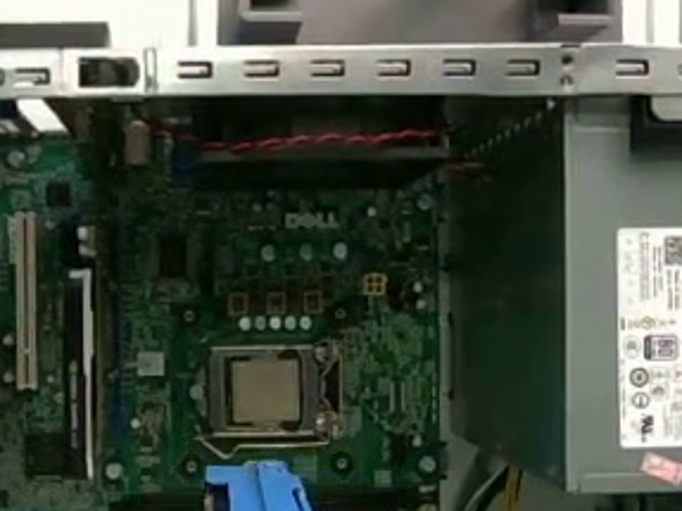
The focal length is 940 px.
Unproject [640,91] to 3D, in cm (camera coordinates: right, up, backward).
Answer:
(10.0, 5.5, -33.6)

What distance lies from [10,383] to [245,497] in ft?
0.847

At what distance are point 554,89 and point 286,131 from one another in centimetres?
9.1

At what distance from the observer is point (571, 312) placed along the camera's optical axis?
342 millimetres

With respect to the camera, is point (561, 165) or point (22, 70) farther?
point (561, 165)

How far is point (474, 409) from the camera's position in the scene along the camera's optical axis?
0.453 metres

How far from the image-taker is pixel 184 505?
449 millimetres

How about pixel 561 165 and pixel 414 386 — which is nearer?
pixel 561 165

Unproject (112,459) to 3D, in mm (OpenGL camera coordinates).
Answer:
(-112, -101, -449)

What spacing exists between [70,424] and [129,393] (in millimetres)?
73

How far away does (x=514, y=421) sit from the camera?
395mm

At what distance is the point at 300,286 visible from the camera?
469mm

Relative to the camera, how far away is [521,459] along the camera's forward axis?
384 mm

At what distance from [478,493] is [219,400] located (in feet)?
0.448

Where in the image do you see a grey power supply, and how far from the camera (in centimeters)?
[623,314], 34.5 centimeters

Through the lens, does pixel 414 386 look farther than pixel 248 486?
Yes

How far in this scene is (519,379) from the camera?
389mm

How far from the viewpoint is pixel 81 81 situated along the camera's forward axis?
0.304 metres
